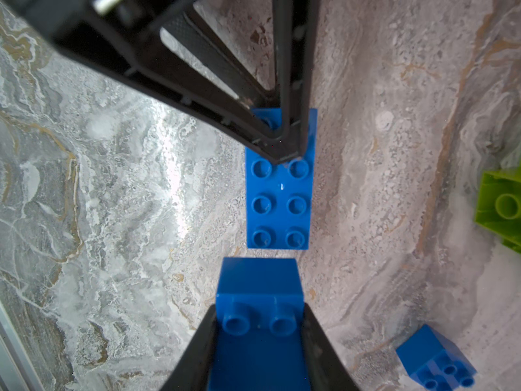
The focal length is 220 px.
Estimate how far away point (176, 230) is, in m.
0.16
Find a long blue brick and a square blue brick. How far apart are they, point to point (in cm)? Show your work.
Long blue brick: at (281, 203), depth ≈ 10.4 cm
Square blue brick: at (259, 280), depth ≈ 8.4 cm
Offset in the image plane ≈ 2.8 cm
Depth offset = 10.4 - 8.4 = 2.0 cm
Straight-line distance = √(offset in the image plane² + depth offset²) = √(2.8² + 2.0²) = 3.4 cm
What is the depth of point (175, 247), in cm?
16.2
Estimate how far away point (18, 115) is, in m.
0.14
